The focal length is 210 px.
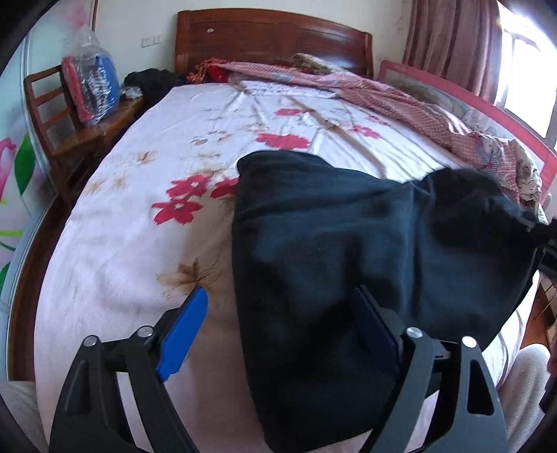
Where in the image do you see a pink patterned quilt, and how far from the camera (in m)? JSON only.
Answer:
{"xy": [400, 94], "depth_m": 0.751}

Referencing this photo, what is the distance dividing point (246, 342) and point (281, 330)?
0.02 meters

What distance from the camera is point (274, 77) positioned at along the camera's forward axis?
914 mm

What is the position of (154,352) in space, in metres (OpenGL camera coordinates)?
(-0.045, -0.043, -0.059)

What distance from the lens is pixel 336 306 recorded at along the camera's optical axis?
0.360ft

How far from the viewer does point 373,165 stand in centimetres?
34.4

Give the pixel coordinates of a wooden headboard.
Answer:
(272, 42)

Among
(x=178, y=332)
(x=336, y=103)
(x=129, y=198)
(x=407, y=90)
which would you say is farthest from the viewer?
(x=407, y=90)

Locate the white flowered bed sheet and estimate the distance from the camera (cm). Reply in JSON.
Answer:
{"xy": [174, 157], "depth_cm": 29.9}

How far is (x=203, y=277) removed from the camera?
165 mm

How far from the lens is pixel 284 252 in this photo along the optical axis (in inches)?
5.26

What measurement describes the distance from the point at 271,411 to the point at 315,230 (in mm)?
115

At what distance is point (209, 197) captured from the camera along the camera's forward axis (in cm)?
23.4

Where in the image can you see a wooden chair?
[70, 115]

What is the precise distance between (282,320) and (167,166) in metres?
0.28

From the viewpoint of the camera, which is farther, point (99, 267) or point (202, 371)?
point (99, 267)

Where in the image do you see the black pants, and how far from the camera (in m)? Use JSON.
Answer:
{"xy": [331, 251], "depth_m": 0.130}

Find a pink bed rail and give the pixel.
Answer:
(463, 108)

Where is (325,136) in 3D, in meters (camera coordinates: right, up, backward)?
(0.100, 0.209, -0.417)

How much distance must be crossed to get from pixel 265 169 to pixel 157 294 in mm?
148

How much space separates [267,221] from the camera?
0.15 meters

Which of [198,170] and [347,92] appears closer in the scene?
[198,170]

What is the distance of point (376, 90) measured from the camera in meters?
0.80
